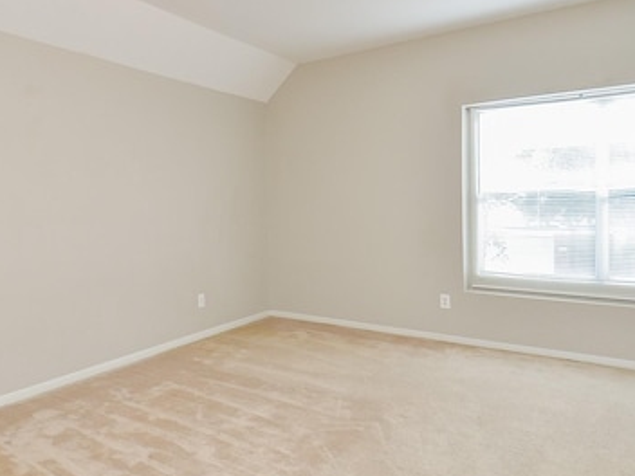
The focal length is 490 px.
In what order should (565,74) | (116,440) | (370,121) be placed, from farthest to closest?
(370,121)
(565,74)
(116,440)

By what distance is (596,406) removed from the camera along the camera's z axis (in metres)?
3.31

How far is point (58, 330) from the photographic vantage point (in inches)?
130

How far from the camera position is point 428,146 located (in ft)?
15.3

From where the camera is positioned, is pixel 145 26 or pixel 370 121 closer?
pixel 145 26

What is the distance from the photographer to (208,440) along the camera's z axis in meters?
2.62

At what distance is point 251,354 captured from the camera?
13.7 feet

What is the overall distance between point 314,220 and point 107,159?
7.62ft

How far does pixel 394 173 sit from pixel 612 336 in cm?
213

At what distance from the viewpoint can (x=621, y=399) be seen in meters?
3.44

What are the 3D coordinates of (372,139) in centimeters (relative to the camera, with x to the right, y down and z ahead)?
(50, -96, 491)

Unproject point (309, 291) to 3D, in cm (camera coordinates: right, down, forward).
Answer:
(-12, 57, 537)

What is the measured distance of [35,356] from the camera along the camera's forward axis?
3.15 metres

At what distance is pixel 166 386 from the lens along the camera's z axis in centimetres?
336

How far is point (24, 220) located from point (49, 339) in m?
0.85

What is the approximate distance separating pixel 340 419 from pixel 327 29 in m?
3.06

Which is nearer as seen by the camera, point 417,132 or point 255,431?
point 255,431

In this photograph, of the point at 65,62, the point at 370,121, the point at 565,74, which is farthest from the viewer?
the point at 370,121

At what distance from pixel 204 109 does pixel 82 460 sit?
3.27 meters

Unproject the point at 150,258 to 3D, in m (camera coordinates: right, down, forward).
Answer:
(-1.43, 0.18, 4.06)

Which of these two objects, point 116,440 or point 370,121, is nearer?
point 116,440

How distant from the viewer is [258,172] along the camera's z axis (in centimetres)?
542

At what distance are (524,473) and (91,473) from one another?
2.01 m
